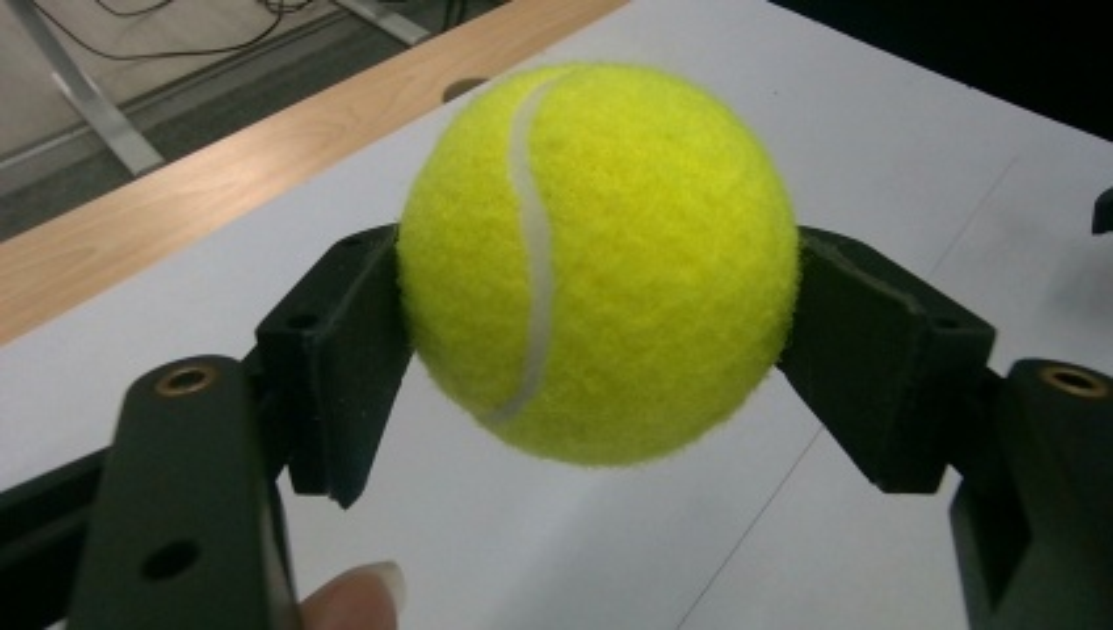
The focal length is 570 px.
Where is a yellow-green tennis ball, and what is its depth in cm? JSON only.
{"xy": [597, 232], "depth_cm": 8.0}
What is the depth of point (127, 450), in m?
0.061
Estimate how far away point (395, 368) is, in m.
0.100
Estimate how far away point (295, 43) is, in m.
1.654
